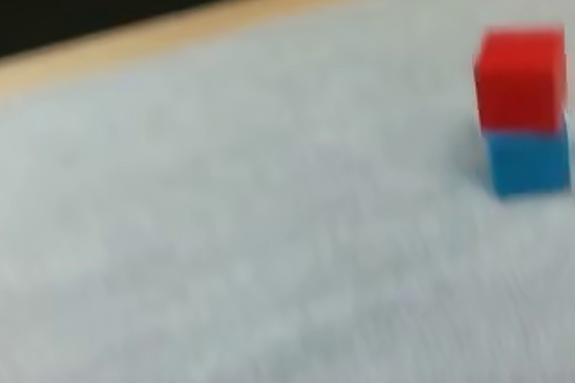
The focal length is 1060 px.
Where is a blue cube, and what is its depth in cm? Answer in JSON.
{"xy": [527, 159], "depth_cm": 53.0}
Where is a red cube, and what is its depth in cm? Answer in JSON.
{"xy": [520, 79], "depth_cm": 49.9}
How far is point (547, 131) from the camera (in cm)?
51.7
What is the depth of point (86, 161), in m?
0.620
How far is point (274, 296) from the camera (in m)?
0.512
